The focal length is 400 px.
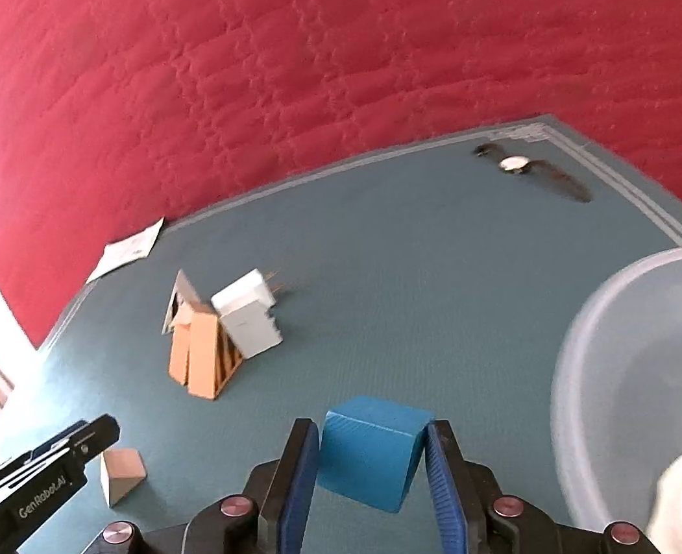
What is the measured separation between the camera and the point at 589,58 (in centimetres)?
44.5

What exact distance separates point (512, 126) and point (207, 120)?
0.44 meters

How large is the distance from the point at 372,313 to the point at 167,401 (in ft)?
0.54

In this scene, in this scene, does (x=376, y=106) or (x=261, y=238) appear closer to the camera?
(x=261, y=238)

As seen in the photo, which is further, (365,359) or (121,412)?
(121,412)

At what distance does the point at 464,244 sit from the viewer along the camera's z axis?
0.30m

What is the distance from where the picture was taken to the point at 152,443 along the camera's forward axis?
237 mm

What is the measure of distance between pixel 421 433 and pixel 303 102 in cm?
52.7

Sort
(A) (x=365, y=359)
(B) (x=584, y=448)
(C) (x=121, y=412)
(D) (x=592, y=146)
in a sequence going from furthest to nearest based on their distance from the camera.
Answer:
(D) (x=592, y=146) > (C) (x=121, y=412) > (A) (x=365, y=359) > (B) (x=584, y=448)

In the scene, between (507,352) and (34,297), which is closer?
(507,352)

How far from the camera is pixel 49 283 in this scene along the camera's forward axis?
2.322 feet

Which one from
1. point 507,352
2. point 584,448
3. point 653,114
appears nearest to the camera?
point 584,448

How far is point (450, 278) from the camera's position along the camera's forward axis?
0.27 meters

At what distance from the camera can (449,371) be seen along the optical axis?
0.21 m

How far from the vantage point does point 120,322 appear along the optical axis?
1.336ft

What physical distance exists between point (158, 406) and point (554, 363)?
0.877ft

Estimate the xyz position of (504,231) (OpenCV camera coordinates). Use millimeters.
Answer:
(128, -38, 298)

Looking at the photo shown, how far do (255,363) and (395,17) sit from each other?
475 mm

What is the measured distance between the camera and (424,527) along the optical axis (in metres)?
0.14

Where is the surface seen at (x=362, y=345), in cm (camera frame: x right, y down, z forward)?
(1.3, 4.3, 24.8)

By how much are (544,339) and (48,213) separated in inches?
32.71

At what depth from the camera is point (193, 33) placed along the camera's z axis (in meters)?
0.48

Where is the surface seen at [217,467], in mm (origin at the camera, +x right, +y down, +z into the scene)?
(-73, 107, 204)
